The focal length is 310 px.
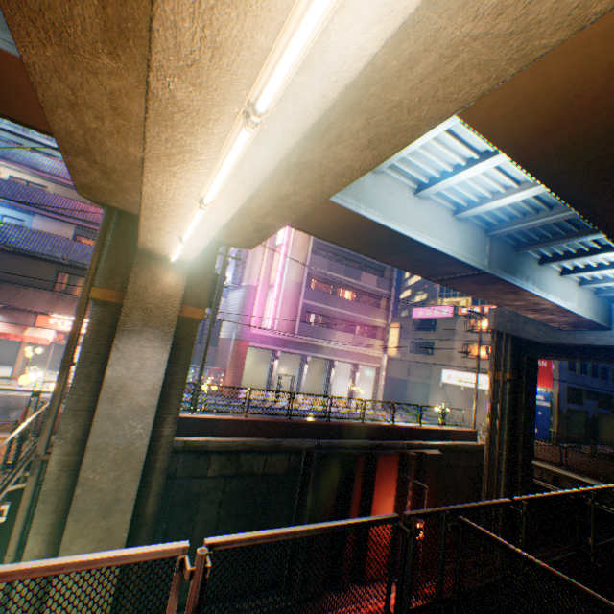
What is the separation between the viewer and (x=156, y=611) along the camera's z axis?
440 inches

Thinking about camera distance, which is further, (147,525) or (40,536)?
(147,525)

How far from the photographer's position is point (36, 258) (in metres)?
18.7

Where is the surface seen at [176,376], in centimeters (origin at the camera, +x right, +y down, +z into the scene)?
(-420, 223, 984)

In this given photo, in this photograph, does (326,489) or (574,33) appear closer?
(574,33)

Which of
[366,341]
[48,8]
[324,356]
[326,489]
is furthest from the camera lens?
[366,341]

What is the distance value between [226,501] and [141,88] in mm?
13920

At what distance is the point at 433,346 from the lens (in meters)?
38.1

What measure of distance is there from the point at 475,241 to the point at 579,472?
1679cm

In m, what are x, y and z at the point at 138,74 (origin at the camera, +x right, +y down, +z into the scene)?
(-1.97, -2.72, 3.58)

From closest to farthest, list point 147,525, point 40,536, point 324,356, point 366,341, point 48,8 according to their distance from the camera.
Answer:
point 48,8 < point 40,536 < point 147,525 < point 324,356 < point 366,341

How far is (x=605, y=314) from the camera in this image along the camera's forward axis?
15094mm

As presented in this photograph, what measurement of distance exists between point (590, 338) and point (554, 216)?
439 inches

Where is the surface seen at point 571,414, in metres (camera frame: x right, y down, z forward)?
(27.95, 11.41, 32.47)

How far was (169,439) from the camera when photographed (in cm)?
966

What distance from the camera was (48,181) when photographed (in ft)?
73.5

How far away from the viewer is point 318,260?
27922 mm

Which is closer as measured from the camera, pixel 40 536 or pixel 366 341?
pixel 40 536

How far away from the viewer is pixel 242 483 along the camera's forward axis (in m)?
13.0

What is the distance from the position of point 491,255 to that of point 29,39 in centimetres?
1189

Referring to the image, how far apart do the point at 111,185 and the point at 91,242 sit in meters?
19.4

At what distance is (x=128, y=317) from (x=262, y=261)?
55.4 ft

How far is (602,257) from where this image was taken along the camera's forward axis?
11391 millimetres
